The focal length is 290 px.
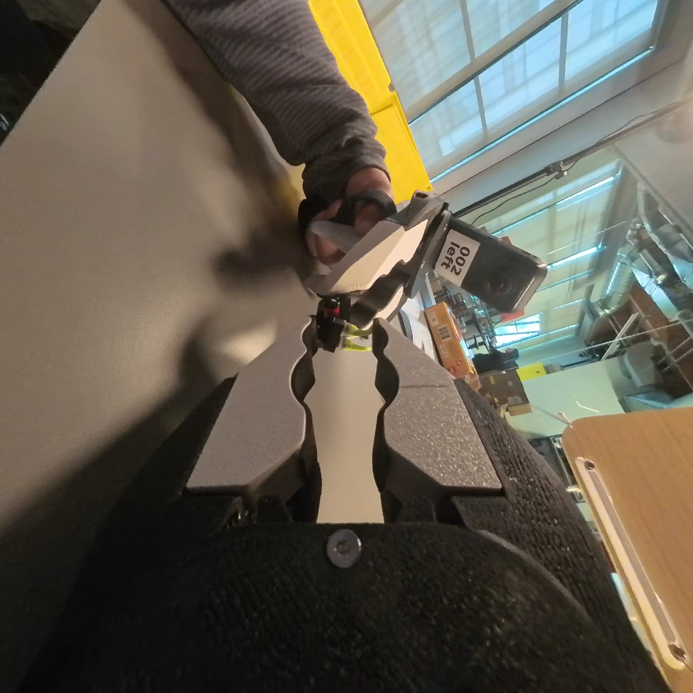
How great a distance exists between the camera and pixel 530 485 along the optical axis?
0.06 m

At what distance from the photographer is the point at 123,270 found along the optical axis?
0.11 m

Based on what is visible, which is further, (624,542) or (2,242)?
(624,542)

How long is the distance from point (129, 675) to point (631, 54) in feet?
14.50

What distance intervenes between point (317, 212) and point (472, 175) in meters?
3.85

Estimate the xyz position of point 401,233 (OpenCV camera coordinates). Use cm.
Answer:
(3.0, -6.2, 16.0)

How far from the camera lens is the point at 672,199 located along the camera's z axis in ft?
7.83

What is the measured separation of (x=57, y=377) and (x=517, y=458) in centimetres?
13.0

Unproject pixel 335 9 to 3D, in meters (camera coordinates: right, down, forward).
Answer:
(-0.015, -0.447, 0.386)

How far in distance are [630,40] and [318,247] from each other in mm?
4147

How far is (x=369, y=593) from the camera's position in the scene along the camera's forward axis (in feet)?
0.15

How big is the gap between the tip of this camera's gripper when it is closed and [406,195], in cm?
50.0

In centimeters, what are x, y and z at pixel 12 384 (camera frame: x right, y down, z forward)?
(-9.0, 1.0, 7.9)

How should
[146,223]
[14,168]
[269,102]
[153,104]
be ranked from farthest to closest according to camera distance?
1. [269,102]
2. [153,104]
3. [146,223]
4. [14,168]

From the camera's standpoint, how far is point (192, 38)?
209 millimetres

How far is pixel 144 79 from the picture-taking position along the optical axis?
15.6cm

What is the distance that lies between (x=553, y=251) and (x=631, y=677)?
5.97 metres

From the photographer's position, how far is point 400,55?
2336 millimetres

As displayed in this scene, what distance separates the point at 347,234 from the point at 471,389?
0.12 meters

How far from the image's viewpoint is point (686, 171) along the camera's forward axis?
2.39 metres

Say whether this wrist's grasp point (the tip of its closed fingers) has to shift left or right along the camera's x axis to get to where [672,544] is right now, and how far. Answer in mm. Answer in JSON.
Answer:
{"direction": "right", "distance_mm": 412}

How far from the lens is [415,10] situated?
2.13 metres

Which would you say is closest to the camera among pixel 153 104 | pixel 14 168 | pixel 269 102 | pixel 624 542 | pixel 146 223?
pixel 14 168

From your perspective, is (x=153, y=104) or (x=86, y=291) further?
(x=153, y=104)

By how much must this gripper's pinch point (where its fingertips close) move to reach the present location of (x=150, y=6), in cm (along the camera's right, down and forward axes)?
(-12.1, -19.7, 2.7)

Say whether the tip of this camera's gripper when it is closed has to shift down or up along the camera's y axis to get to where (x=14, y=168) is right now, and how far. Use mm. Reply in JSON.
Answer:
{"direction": "up", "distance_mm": 44}
